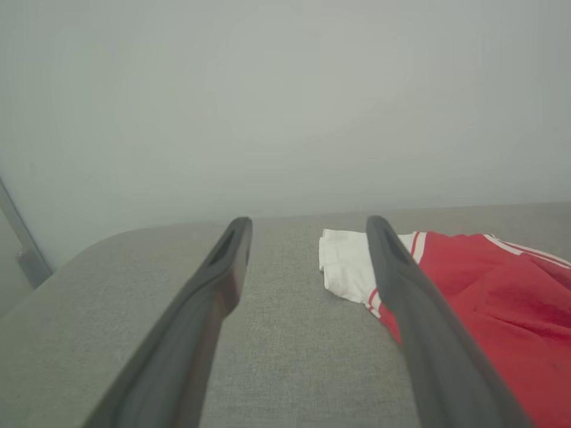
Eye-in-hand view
Measured from the camera, the garment at <535, 321> is 191 millimetres away.
As for the spot at <255, 392> and the spot at <50, 145>, the farther away is the spot at <50, 145>.
Seen from the camera, the spot at <97, 38> lies at a depth of 532 millimetres.
The spot at <514, 199> has a depth from the camera of 590 millimetres.
The depth at the spot at <215, 87> is 551 millimetres.
